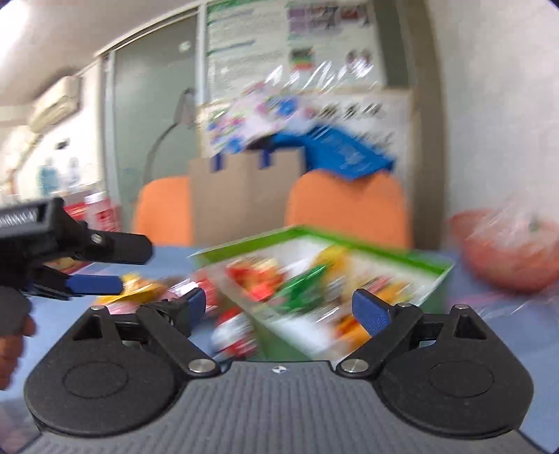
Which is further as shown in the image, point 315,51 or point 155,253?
point 315,51

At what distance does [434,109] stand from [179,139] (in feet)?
3.811

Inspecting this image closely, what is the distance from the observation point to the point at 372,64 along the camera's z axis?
2.734ft

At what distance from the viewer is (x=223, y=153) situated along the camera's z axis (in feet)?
2.813

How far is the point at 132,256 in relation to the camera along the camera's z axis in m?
0.144

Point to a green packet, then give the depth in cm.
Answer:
(302, 282), 23.8 cm

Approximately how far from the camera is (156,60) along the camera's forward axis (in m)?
1.066

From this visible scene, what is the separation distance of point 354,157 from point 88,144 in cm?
166.6

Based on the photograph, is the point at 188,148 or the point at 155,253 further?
the point at 188,148

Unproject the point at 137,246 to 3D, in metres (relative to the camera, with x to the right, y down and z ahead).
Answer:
(-0.091, 0.011, 0.147)

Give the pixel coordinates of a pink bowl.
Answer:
[507,254]

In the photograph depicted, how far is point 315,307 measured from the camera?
0.769 feet

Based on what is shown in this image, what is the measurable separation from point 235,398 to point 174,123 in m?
1.348

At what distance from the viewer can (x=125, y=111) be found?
1.200m

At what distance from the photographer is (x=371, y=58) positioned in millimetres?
827

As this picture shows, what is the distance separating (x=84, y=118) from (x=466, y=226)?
2.068 metres

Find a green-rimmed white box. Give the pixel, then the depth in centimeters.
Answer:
(365, 247), 34.6 centimeters

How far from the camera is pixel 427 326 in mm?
76

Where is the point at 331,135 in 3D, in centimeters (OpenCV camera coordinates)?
(18.2, -34.2, 90.4)

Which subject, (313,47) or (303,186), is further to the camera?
(313,47)
